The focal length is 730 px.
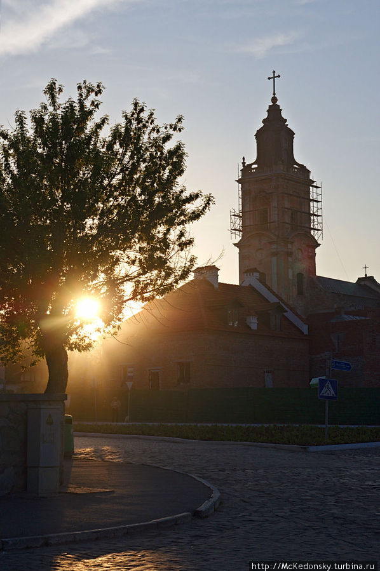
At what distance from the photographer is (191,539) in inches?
343

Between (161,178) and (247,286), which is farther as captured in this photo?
(247,286)

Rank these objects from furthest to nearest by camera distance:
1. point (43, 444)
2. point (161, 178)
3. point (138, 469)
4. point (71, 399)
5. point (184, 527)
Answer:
point (71, 399), point (161, 178), point (138, 469), point (43, 444), point (184, 527)

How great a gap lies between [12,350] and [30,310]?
11.5ft

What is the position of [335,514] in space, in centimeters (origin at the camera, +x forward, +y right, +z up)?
(1040, 208, -327)

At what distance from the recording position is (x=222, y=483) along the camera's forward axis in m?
14.4

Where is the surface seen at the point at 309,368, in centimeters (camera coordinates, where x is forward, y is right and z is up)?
(5750, 943, -650)

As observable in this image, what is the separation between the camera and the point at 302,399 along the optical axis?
3875 centimetres

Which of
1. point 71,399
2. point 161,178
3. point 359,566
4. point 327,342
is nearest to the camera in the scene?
point 359,566

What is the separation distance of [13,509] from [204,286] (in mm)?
43987

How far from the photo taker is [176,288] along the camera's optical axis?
23891 mm

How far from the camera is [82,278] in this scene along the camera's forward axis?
21.5 metres

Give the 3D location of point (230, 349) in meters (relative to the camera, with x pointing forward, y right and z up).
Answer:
(49.50, 2.73, -4.35)

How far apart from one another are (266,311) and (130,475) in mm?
40124

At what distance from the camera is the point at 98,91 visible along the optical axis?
899 inches

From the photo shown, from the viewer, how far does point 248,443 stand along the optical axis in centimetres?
2555

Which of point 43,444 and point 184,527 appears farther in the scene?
point 43,444

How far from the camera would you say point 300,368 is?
56.2 metres

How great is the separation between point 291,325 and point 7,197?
1521 inches

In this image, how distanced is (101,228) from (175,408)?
22.6 m

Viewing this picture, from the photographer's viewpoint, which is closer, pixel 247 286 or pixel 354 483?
pixel 354 483

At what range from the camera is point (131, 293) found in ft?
77.3

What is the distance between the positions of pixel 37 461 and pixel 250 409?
92.0 ft
